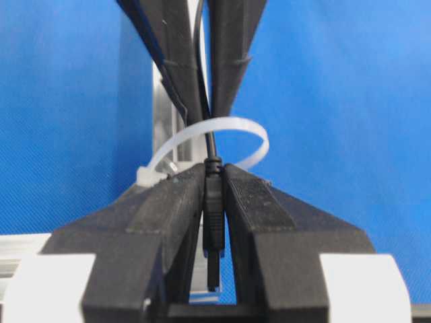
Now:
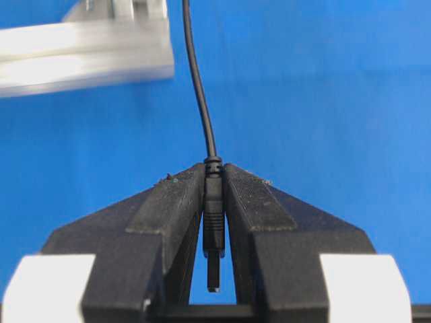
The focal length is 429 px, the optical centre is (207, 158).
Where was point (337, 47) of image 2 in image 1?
[421, 259]
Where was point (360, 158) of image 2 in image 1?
out of view
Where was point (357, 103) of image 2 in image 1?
out of view
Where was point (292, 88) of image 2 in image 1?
hidden
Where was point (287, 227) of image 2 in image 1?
on the gripper
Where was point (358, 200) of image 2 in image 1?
out of view
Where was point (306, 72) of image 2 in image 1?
hidden
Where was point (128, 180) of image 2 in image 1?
out of view
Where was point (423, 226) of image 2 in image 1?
out of view
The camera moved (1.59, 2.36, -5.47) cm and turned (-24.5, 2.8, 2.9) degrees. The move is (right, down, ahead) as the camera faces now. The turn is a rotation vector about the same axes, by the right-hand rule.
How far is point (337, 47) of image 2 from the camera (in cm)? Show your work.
Match in image 1: (421, 259)
Lens distortion: small
Without the rotation = (421, 259) rotated by (24.5, -2.8, -2.9) degrees = (395, 62)
Parallax in x = 395 - 337 = 58 px
Pixels from centre = 395 - 207 = 188 px
Depth = (focal length * move right - pixels from centre * move ahead) / parallax = (429 * 1.59 - 188 * (-5.47)) / 58 = (682.11 - (-1028.36)) / 58 = 1710.47 / 58 = 29.5 cm
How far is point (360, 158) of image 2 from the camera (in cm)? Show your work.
Match in image 1: out of view, so can't triangulate
Estimated depth ~ 28.8 cm
